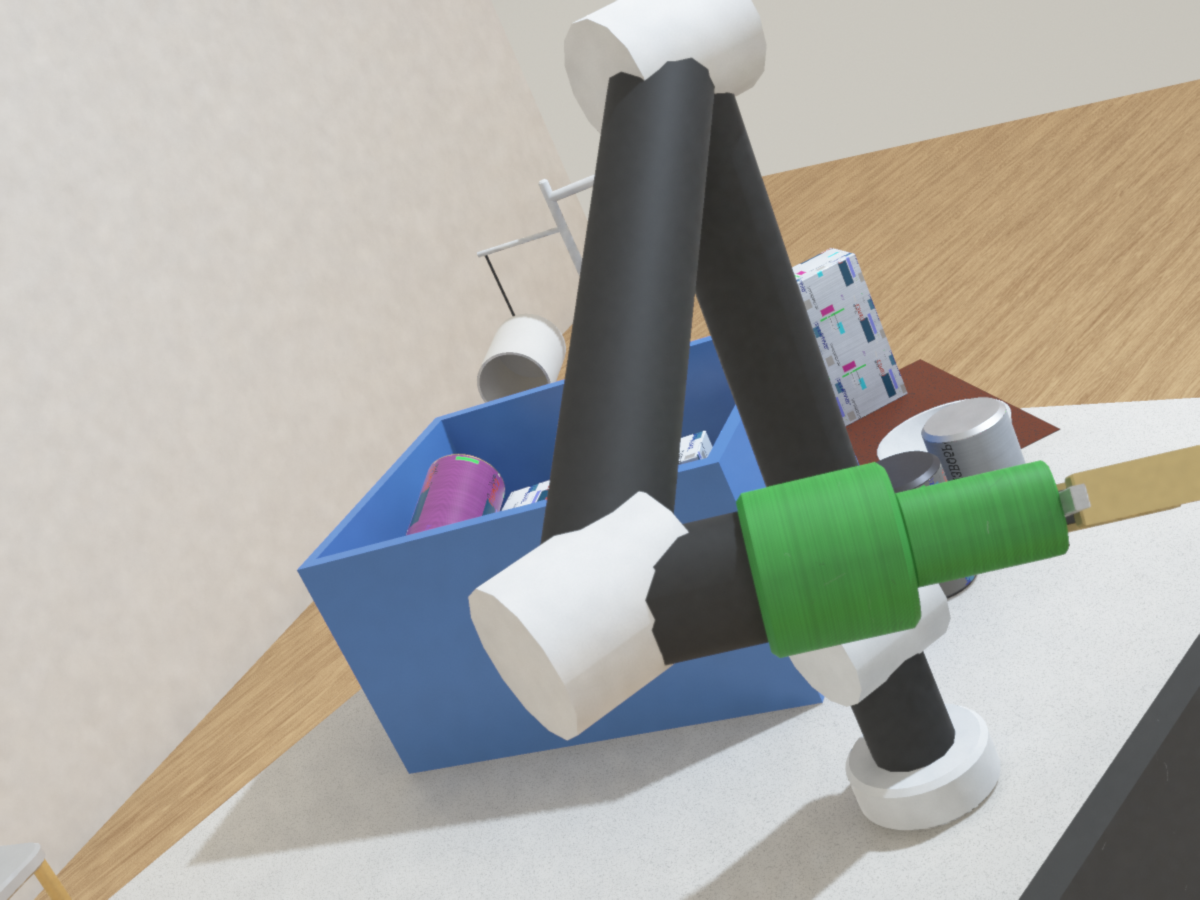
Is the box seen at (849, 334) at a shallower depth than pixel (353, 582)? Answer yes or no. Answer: No.
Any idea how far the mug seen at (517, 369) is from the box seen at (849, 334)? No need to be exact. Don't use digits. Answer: Thirty-eight centimetres.
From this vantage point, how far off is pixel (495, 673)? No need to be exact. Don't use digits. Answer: One hundred twenty-seven centimetres.
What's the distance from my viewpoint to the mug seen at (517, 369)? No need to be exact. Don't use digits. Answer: One hundred seventy-two centimetres.
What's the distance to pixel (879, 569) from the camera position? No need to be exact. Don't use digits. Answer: Sixty-one centimetres.
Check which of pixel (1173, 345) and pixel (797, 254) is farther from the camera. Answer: Pixel (797, 254).
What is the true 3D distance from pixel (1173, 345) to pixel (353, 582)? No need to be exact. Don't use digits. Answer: Two hundred eighty-nine centimetres.
